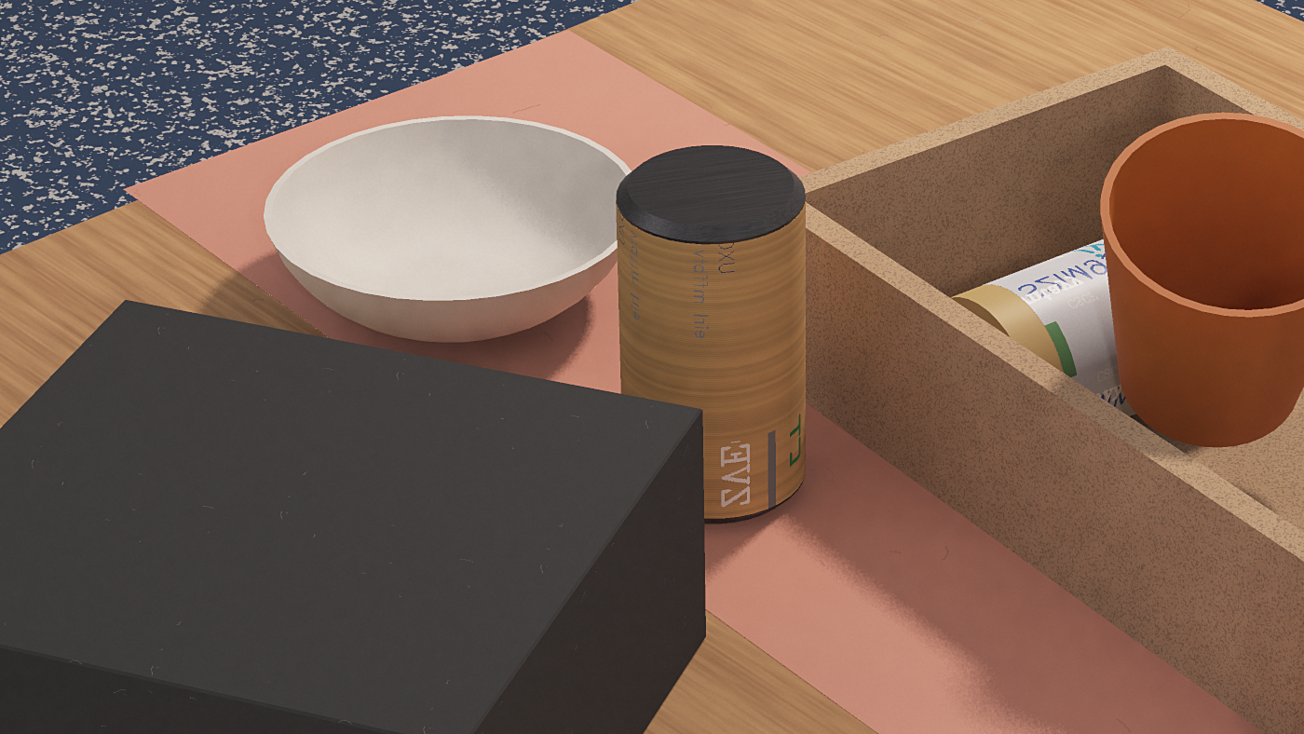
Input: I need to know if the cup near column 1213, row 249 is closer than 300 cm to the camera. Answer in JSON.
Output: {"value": true}
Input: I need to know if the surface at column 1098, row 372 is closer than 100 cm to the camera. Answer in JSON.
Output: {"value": false}
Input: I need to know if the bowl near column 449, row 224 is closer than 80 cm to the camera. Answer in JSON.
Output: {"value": false}
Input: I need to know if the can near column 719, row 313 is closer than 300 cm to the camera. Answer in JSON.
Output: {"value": true}
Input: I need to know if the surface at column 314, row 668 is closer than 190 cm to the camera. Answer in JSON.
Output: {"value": true}
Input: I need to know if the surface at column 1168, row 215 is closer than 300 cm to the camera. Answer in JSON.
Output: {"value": true}
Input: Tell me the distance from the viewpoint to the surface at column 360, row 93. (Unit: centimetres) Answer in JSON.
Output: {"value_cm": 355}
